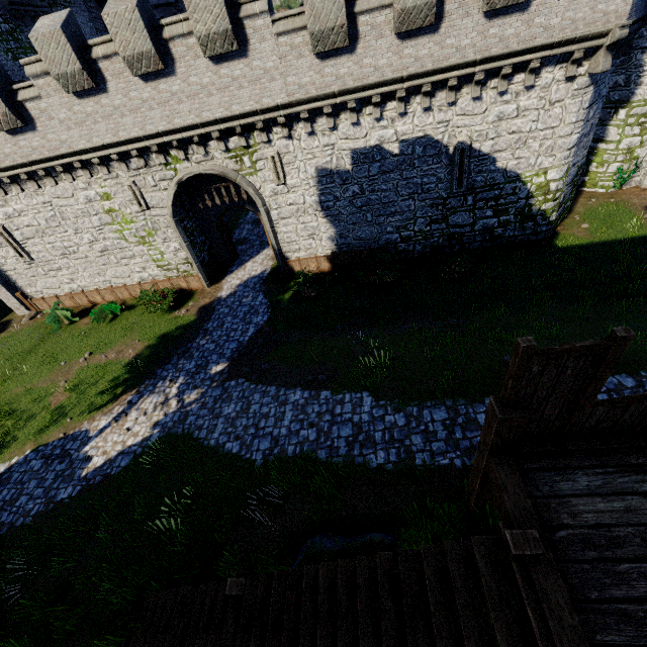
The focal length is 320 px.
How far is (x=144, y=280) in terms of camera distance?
20062 millimetres

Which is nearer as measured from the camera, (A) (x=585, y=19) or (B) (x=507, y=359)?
(B) (x=507, y=359)

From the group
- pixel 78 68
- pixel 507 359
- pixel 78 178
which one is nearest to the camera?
pixel 507 359

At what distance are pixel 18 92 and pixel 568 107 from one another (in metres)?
22.8

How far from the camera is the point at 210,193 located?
18828 millimetres

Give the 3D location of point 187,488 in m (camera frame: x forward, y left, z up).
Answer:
(9.62, 4.05, -4.92)

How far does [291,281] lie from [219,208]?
6.14 meters

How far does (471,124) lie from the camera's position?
1396cm

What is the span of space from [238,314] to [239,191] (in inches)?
287

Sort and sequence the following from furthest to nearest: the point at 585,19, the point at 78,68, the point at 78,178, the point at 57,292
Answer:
1. the point at 57,292
2. the point at 78,178
3. the point at 78,68
4. the point at 585,19

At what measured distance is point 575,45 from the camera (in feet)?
38.9

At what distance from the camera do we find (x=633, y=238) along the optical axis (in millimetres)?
15914

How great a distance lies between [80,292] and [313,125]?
17774 millimetres

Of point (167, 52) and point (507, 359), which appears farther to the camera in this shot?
point (167, 52)

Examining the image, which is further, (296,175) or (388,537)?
(296,175)

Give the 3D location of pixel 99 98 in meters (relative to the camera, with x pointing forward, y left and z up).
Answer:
(13.32, 9.22, 9.26)

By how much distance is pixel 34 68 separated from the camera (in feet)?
41.7

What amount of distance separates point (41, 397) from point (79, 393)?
204 cm

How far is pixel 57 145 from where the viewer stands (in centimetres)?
1459

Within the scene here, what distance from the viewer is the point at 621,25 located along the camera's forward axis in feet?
36.8

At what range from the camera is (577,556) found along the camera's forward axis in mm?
3883

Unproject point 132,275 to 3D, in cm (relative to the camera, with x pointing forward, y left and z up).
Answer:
(1984, 1169, 295)

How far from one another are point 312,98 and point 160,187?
863 centimetres
